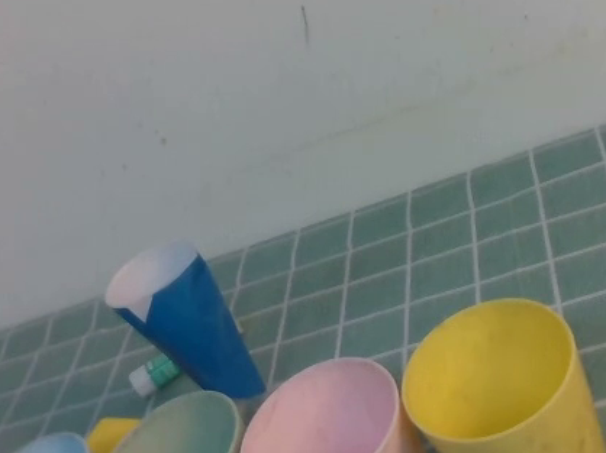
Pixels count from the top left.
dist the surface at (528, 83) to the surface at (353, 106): 5 in
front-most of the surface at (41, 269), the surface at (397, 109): The surface at (397, 109)
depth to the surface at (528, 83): 22 in
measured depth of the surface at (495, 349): 16 in
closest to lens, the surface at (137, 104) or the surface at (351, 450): The surface at (351, 450)
